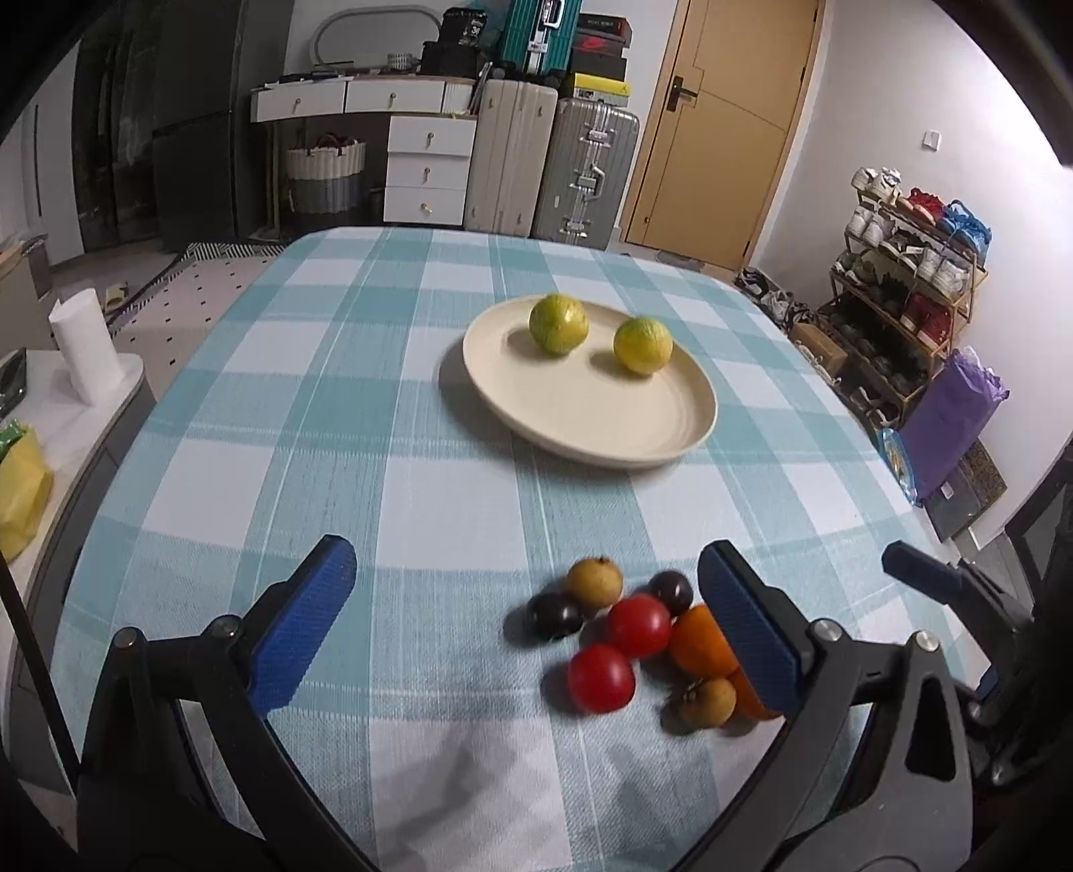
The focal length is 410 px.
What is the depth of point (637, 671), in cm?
16.7
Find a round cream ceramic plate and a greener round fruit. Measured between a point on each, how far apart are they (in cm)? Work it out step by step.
Round cream ceramic plate: pixel (575, 404), depth: about 30.1 cm
Greener round fruit: pixel (556, 319), depth: about 30.8 cm
Difference across the image: about 6.6 cm
Depth difference = 30.8 - 30.1 = 0.7 cm
Total distance = sqrt(difference across the image^2 + depth difference^2) = sqrt(6.6^2 + 0.7^2) = 6.6 cm
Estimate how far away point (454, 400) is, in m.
0.285
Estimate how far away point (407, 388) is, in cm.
28.5
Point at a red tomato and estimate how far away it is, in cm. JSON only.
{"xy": [601, 682], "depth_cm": 13.9}
